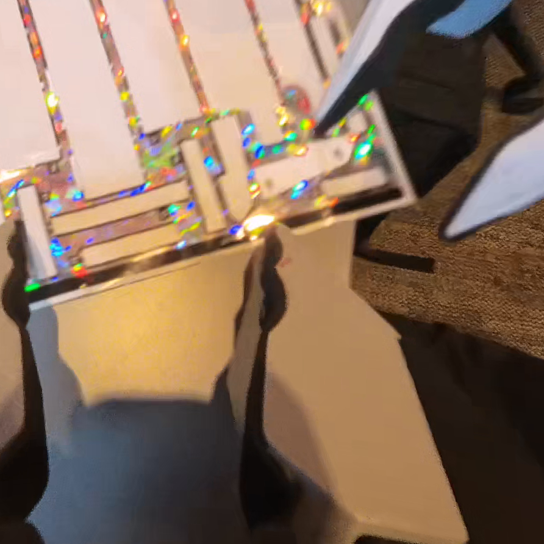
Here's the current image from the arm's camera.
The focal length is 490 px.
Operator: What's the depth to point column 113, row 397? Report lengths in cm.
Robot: 14.5 centimeters
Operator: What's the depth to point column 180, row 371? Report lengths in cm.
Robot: 15.2 centimeters
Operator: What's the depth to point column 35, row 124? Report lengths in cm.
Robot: 15.5 centimeters
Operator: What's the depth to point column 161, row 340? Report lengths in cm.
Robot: 15.2 centimeters
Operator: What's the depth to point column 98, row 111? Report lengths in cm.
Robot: 16.2 centimeters
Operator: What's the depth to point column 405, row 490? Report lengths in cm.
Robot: 7.2 centimeters
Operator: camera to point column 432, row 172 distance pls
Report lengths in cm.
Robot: 56.6 centimeters
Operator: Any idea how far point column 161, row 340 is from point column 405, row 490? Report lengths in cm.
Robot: 9.6 centimeters
